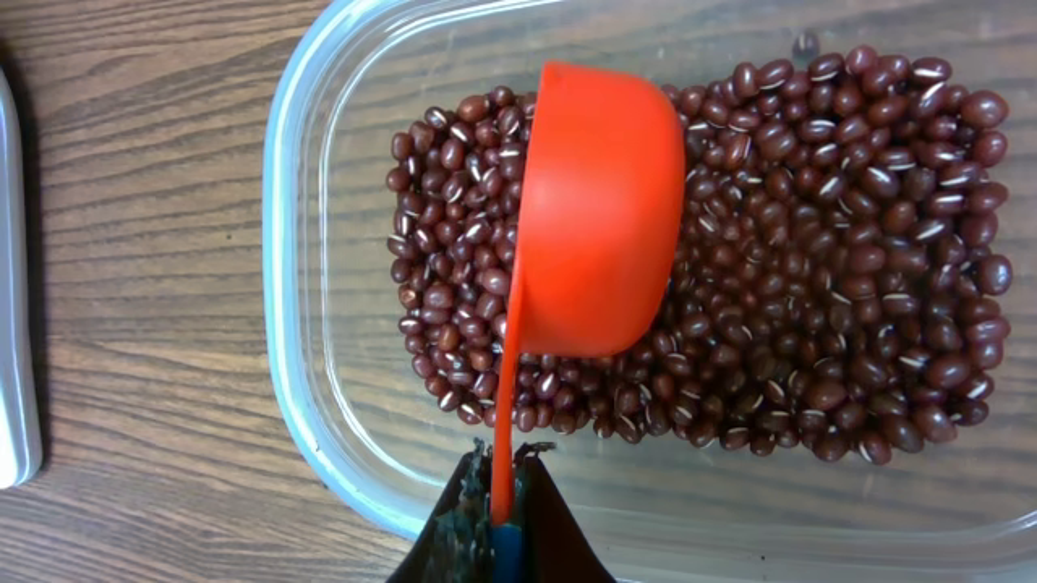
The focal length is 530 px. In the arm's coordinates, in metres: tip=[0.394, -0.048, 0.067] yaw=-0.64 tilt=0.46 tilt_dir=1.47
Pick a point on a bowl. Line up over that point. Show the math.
Bowl: pixel (710, 515)
Going straight down, the gripper lands at: (556, 416)
Offset right in the image ≈ 0.042 m
Offset up in the image ≈ -0.035 m
Image right, in the arm's axes = (cos(yaw), sin(yaw)) = (cos(-0.64), sin(-0.64)) = (0.802, -0.597)
Image up, in the arm's axes = (-sin(yaw), cos(yaw)) = (0.597, 0.802)
Move = offset right * image right + offset up * image up = 0.042 * (0.802, -0.597) + (-0.035) * (0.597, 0.802) = (0.013, -0.053) m
Goal = tip + move = (0.394, -0.048) + (0.013, -0.053) = (0.407, -0.101) m
Distance to move = sqrt(0.013^2 + (-0.053)^2) = 0.055 m
Already lined up (within 0.02 m)? 0.055 >= 0.02, so no
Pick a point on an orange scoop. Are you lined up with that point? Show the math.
Orange scoop: pixel (603, 180)
Going straight down, the gripper lands at: (556, 416)
Offset right in the image ≈ 0.014 m
Offset up in the image ≈ 0.054 m
Image right, in the arm's axes = (cos(yaw), sin(yaw)) = (cos(-0.64), sin(-0.64)) = (0.802, -0.597)
Image up, in the arm's axes = (-sin(yaw), cos(yaw)) = (0.597, 0.802)
Move = offset right * image right + offset up * image up = 0.014 * (0.802, -0.597) + 0.054 * (0.597, 0.802) = (0.043, 0.035) m
Goal = tip + move = (0.394, -0.048) + (0.043, 0.035) = (0.437, -0.013) m
Distance to move = sqrt(0.043^2 + 0.035^2) = 0.055 m
Lined up (within 0.02 m)? 0.055 >= 0.02, so no
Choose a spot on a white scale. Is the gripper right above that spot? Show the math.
White scale: pixel (26, 418)
Going straight down, the gripper lands at: (556, 416)
Offset right in the image ≈ -0.232 m
Offset up in the image ≈ -0.027 m
Image right, in the arm's axes = (cos(yaw), sin(yaw)) = (cos(-0.64), sin(-0.64)) = (0.802, -0.597)
Image up, in the arm's axes = (-sin(yaw), cos(yaw)) = (0.597, 0.802)
Move = offset right * image right + offset up * image up = -0.232 * (0.802, -0.597) + (-0.027) * (0.597, 0.802) = (-0.202, 0.117) m
Goal = tip + move = (0.394, -0.048) + (-0.202, 0.117) = (0.192, 0.069) m
Distance to move = sqrt((-0.202)^2 + 0.117^2) = 0.233 m
Lined up (within 0.02 m)? 0.233 >= 0.02, so no
